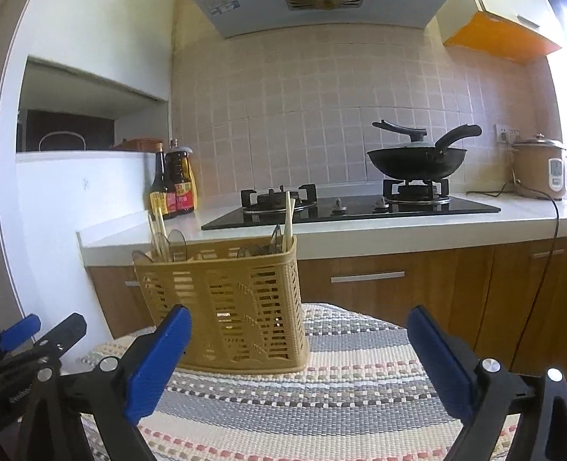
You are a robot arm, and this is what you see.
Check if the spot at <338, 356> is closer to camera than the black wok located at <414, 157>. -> yes
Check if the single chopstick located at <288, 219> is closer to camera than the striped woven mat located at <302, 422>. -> no
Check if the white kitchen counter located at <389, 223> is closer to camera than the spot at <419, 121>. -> yes
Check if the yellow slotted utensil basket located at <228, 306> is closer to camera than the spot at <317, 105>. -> yes
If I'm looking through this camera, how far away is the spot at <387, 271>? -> 19.0 in
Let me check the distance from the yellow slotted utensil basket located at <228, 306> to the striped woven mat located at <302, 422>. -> 5.4 in
